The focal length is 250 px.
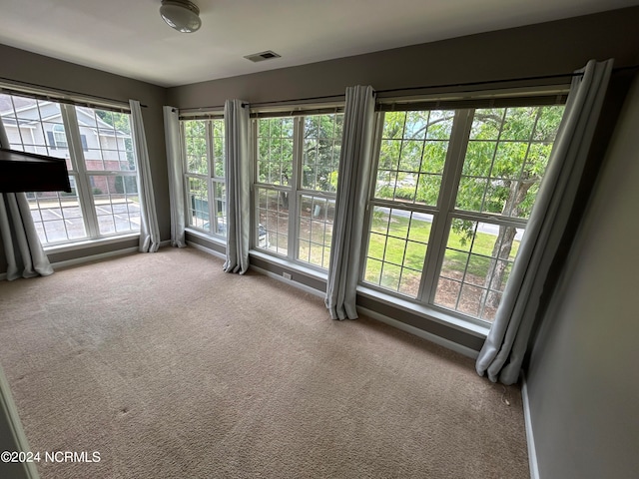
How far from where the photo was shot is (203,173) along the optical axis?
3.78 metres

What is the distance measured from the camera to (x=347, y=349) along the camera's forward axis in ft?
6.97

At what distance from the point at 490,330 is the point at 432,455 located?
0.96m

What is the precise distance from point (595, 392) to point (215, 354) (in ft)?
7.13

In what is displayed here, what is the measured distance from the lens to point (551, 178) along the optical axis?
150cm

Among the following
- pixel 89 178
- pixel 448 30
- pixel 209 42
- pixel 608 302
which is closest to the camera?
pixel 608 302

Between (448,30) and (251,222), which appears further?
(251,222)

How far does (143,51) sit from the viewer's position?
2.37 meters

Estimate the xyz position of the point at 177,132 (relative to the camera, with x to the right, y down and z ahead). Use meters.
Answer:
(-2.12, -1.60, 3.75)

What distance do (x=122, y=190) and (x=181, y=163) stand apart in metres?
0.89

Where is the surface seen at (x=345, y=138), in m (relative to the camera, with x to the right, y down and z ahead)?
(0.23, -0.89, 2.22)

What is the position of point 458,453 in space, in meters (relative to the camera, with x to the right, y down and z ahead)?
(0.77, 1.19, 1.40)

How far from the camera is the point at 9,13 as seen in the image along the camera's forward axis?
1.82 meters

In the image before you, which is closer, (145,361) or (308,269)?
(145,361)

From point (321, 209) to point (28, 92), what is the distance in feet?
10.8

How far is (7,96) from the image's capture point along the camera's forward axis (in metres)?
2.58

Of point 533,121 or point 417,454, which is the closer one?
point 417,454

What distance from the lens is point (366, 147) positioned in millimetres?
2145

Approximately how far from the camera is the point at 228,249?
3.32m

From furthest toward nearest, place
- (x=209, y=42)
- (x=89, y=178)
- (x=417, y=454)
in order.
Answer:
(x=89, y=178)
(x=209, y=42)
(x=417, y=454)

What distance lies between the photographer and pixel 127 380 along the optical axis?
1709 millimetres

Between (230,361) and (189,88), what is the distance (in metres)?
3.55

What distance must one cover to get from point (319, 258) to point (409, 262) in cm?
105
